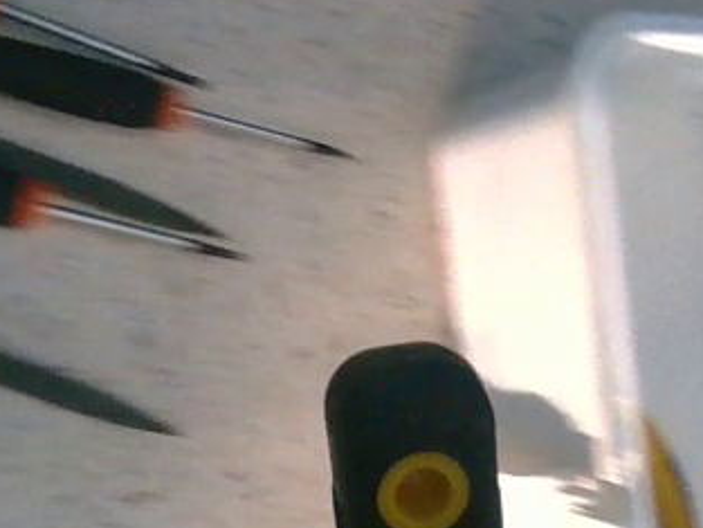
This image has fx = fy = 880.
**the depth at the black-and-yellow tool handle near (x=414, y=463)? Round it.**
8cm.

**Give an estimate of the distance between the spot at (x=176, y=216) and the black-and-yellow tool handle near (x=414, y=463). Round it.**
15cm.

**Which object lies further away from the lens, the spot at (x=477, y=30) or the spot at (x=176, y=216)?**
The spot at (x=477, y=30).

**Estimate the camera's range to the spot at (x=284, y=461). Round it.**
23cm.

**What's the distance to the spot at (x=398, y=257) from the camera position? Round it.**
26cm.

